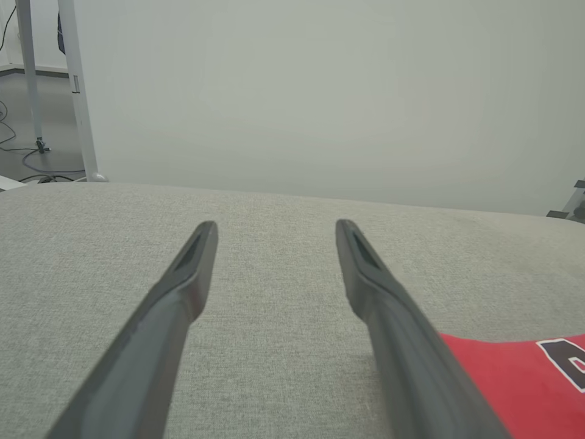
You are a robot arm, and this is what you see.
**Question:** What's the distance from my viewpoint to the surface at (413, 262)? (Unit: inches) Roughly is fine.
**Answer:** 13

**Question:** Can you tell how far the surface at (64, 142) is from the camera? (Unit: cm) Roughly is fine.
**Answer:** 118

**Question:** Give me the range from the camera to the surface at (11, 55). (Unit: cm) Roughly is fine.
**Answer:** 181

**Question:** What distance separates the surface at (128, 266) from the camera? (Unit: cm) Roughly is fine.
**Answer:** 25

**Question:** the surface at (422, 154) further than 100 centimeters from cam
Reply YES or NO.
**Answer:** NO

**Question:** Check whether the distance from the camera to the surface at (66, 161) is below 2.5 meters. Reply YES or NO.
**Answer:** YES

